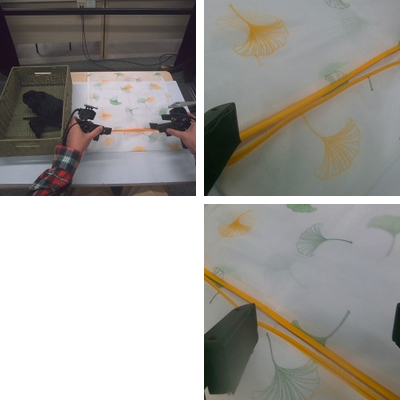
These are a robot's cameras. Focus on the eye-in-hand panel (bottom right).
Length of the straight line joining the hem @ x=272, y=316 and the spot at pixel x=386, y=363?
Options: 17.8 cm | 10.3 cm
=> 10.3 cm
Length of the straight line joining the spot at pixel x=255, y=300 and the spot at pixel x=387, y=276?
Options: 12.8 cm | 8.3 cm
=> 12.8 cm
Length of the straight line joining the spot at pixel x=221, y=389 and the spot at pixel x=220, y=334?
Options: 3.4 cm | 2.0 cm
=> 2.0 cm
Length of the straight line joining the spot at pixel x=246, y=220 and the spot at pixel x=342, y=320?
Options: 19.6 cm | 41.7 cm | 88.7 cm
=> 19.6 cm
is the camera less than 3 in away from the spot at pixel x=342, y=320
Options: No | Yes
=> No
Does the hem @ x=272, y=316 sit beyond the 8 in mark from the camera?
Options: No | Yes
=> No
